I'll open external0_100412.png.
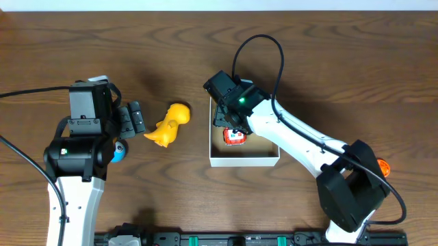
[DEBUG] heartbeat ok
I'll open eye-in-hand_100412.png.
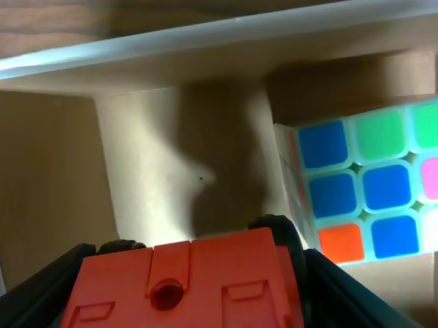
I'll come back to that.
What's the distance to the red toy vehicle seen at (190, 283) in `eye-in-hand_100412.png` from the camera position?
6.8 centimetres

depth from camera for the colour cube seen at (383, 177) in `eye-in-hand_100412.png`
11.0 centimetres

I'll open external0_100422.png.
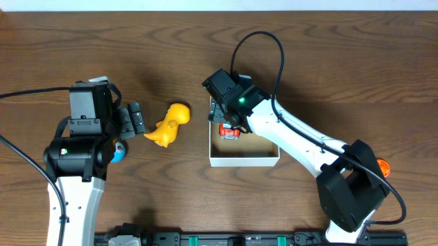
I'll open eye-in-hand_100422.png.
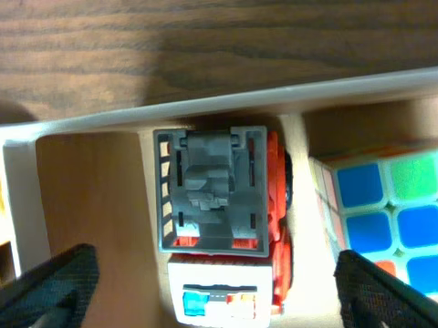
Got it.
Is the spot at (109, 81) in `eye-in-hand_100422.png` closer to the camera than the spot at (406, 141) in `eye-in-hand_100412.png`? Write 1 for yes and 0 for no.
0

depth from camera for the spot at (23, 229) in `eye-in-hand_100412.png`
10.3 centimetres

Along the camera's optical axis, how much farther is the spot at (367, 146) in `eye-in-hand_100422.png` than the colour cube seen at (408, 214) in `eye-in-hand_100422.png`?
5.5 centimetres

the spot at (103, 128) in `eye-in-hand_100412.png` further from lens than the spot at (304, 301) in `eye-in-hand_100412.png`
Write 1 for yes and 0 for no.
1

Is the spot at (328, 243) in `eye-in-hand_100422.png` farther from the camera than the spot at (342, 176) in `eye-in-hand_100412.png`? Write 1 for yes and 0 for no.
1

